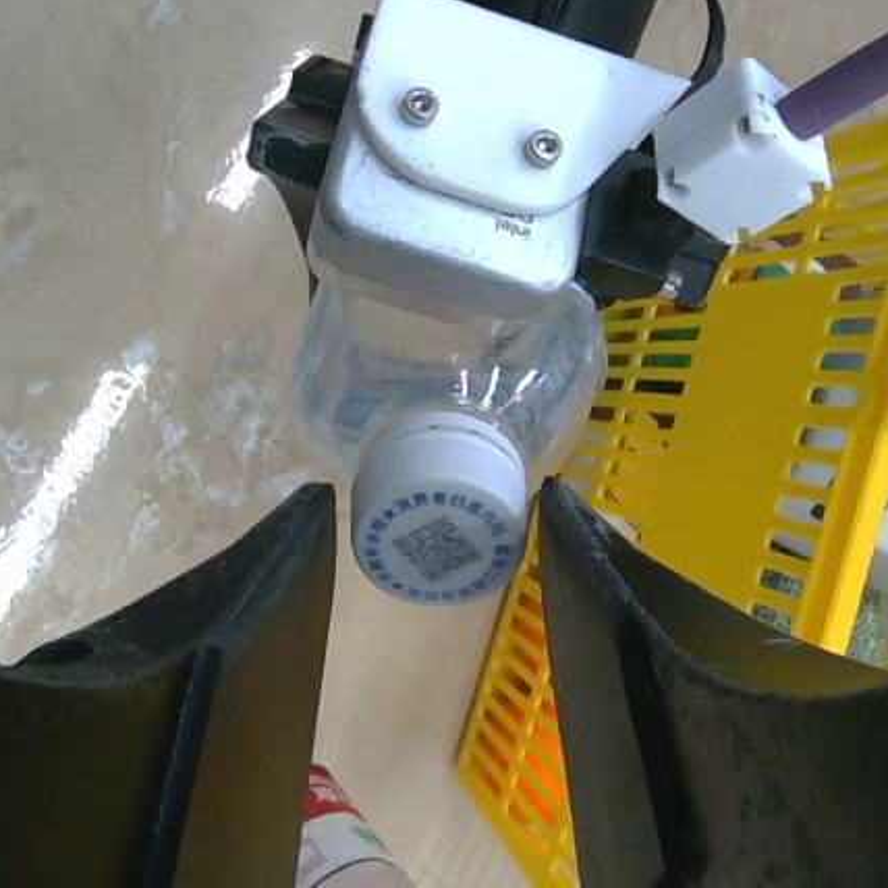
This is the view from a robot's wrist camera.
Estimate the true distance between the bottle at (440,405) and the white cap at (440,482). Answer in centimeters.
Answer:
approx 1.8 centimeters
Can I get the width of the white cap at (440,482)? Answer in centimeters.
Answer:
I'd put it at 2.8 centimeters.
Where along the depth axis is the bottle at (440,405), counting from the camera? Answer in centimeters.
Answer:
14.3 centimeters, roughly.
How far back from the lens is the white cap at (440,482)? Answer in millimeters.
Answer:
Roughly 129 millimeters from the viewpoint.
